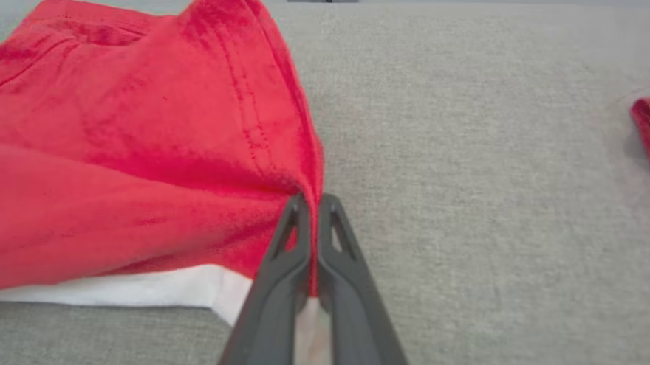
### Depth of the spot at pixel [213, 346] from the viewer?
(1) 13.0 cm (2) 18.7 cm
(1) 13.0 cm

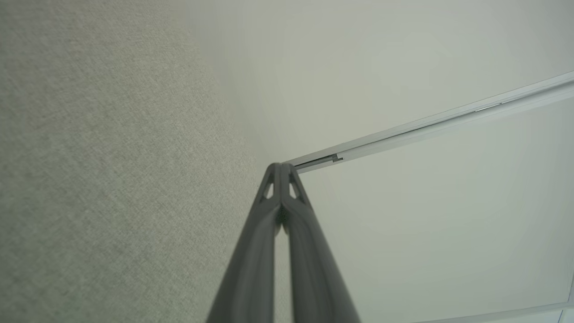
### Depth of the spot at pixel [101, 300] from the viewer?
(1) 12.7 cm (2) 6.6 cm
(1) 12.7 cm

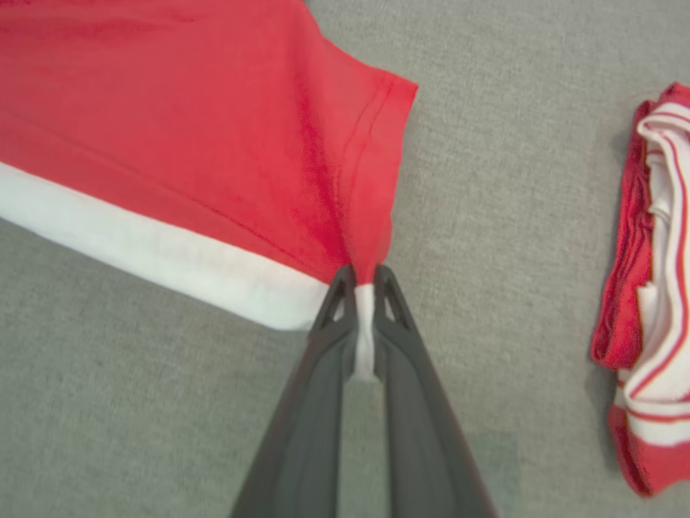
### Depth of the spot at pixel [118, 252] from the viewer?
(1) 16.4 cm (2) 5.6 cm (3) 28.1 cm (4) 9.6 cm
(1) 16.4 cm

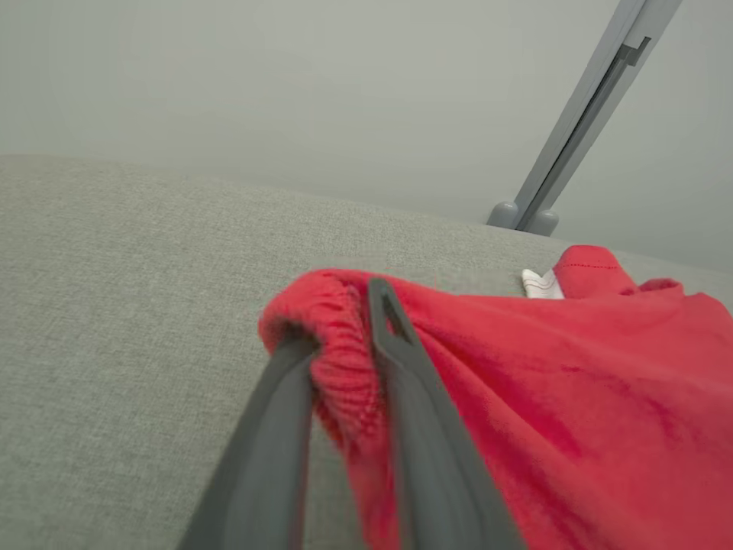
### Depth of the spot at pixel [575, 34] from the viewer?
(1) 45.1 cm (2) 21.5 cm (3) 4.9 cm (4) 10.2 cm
(1) 45.1 cm

